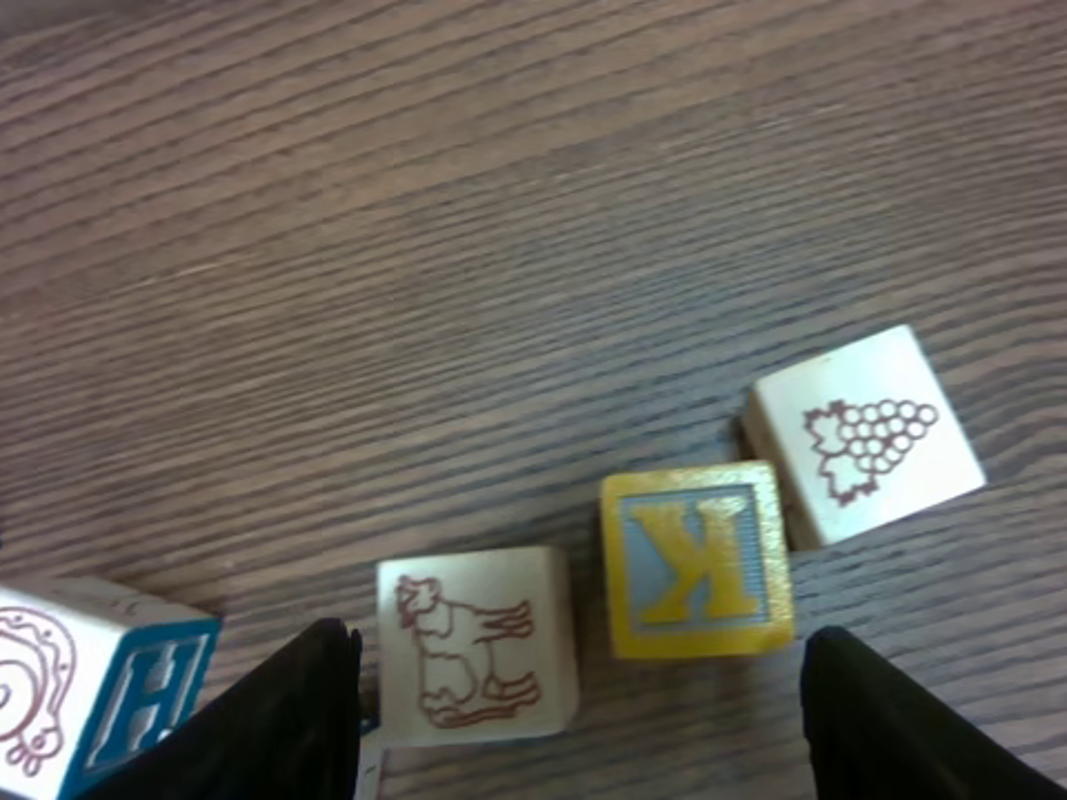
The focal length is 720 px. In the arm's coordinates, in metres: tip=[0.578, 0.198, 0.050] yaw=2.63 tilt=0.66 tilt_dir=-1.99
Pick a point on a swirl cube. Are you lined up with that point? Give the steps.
Swirl cube: at (7, 676)
Going straight down, the gripper lands at: (609, 644)
Offset right in the image ~ -0.105 m
Offset up in the image ~ -0.007 m
Image right, in the arm's axes = (cos(yaw), sin(yaw)) = (cos(2.63), sin(2.63)) = (-0.872, 0.490)
Image up, in the arm's axes = (-sin(yaw), cos(yaw)) = (-0.490, -0.872)
Move = offset right * image right + offset up * image up = -0.105 * (-0.872, 0.490) + (-0.007) * (-0.490, -0.872) = (0.095, -0.045) m
New position = tip + move = (0.578, 0.198) + (0.095, -0.045) = (0.673, 0.153) m
Distance to move = sqrt(0.095**2 + (-0.045)**2) = 0.105 m
Lined up (within 0.02 m)? 0.105 >= 0.02, so no
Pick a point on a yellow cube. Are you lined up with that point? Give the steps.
Yellow cube: at (696, 563)
Going straight down, the gripper lands at: (609, 644)
Offset right in the image ~ 0.013 m
Offset up in the image ~ 0.013 m
Image right, in the arm's axes = (cos(yaw), sin(yaw)) = (cos(2.63), sin(2.63)) = (-0.872, 0.490)
Image up, in the arm's axes = (-sin(yaw), cos(yaw)) = (-0.490, -0.872)
Move = offset right * image right + offset up * image up = 0.013 * (-0.872, 0.490) + 0.013 * (-0.490, -0.872) = (-0.018, -0.005) m
New position = tip + move = (0.578, 0.198) + (-0.018, -0.005) = (0.560, 0.193) m
Distance to move = sqrt((-0.018)**2 + (-0.005)**2) = 0.019 m
Lined up (within 0.02 m)? 0.019 < 0.02, so yes
